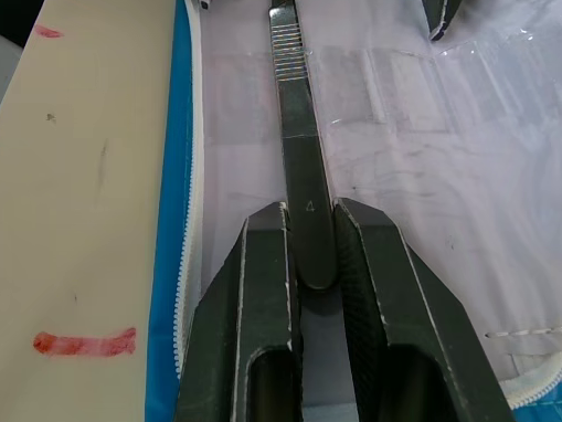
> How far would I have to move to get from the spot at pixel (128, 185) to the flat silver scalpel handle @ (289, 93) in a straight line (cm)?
4.7 centimetres
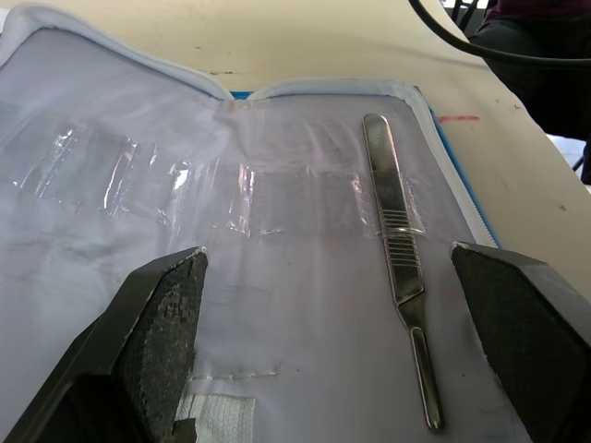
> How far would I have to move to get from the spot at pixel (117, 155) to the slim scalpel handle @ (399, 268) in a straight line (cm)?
9.5 centimetres
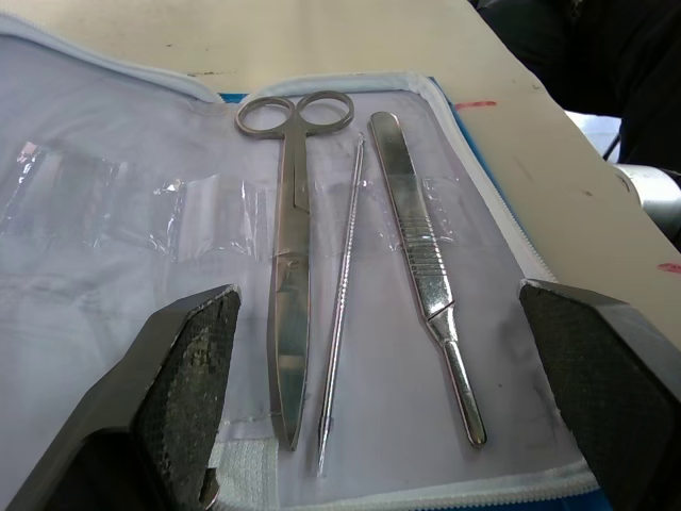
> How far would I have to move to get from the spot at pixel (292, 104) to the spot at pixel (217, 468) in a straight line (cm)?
12.5 centimetres
